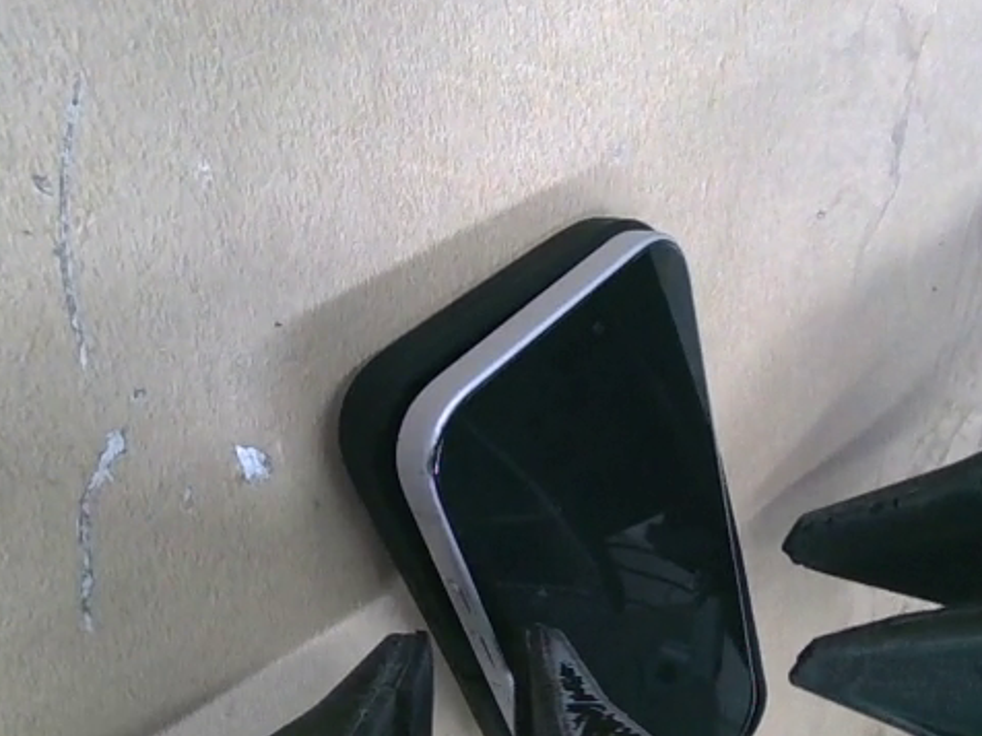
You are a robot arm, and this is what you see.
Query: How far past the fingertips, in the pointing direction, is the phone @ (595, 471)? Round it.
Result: Around 3 centimetres to go.
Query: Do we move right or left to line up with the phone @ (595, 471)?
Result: Confirmed: right.
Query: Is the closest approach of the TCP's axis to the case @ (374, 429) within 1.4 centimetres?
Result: no
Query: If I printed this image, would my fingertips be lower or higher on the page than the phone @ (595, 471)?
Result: In the image, the fingertips appear lower than the phone @ (595, 471).
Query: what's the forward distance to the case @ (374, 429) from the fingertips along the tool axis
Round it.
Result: 2 centimetres in the pointing direction.
